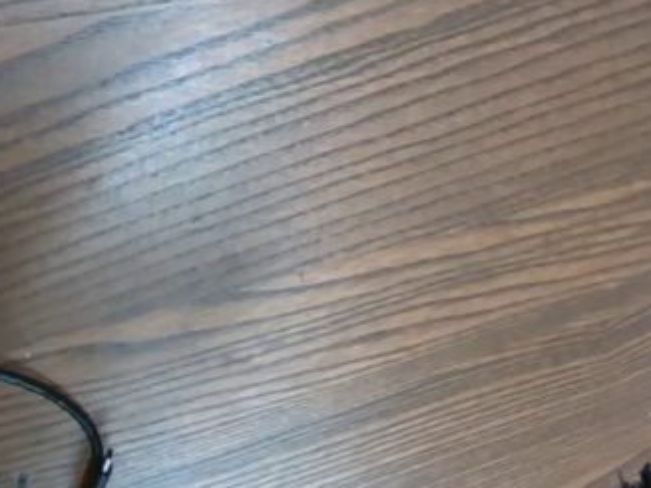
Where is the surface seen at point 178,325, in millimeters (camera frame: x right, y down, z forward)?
(-64, 36, 281)

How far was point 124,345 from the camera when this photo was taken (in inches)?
10.78

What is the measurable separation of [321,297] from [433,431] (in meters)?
0.098

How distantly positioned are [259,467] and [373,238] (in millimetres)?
121

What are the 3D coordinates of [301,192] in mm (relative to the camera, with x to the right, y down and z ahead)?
(-11, -23, 291)

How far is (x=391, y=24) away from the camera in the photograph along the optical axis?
0.970 ft

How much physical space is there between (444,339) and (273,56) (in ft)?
0.524

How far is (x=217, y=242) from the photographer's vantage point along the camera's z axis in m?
0.282

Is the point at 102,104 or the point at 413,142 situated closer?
the point at 102,104

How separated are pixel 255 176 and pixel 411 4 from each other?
106mm

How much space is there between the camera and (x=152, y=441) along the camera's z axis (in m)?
0.283

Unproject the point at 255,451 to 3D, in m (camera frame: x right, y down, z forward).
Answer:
(-0.033, 0.098, 0.300)

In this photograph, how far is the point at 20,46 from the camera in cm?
24.7

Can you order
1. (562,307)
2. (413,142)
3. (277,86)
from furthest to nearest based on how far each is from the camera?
1. (562,307)
2. (413,142)
3. (277,86)

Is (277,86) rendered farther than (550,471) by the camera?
No

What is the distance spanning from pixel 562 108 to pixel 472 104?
0.053 m

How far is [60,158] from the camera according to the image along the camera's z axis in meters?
0.257

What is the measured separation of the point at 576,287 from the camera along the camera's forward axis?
351mm

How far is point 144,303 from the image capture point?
0.900ft

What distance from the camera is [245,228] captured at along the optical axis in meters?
0.285

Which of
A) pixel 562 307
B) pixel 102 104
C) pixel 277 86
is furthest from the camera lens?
pixel 562 307

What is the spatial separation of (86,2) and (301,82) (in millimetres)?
91

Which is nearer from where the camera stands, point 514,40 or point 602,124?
point 514,40
